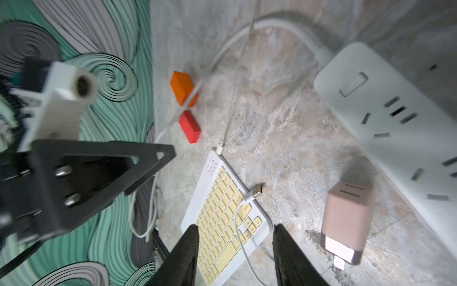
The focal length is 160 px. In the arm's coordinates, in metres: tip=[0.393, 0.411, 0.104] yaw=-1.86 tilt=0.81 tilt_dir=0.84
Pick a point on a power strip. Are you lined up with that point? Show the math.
Power strip: at (405, 132)
Spot straight below the gripper: (301, 183)
Gap right in the image: about 0.067 m
Gap up in the image: about 0.055 m
Image right, in the arm's axes = (cos(yaw), sin(yaw)) = (cos(-1.86), sin(-1.86)) = (-0.285, -0.958)
Image up, in the arm's axes = (-sin(yaw), cos(yaw)) = (0.958, -0.285)
Move = gap right * image right + gap up * image up = 0.067 * (-0.285, -0.958) + 0.055 * (0.958, -0.285) = (0.034, -0.080) m
Target = tip + move = (0.393, 0.411) + (0.034, -0.080) = (0.427, 0.331) m
Length of the move = sqrt(0.034^2 + (-0.080)^2) = 0.087 m
Lined up (within 0.02 m)? 0.087 >= 0.02, so no
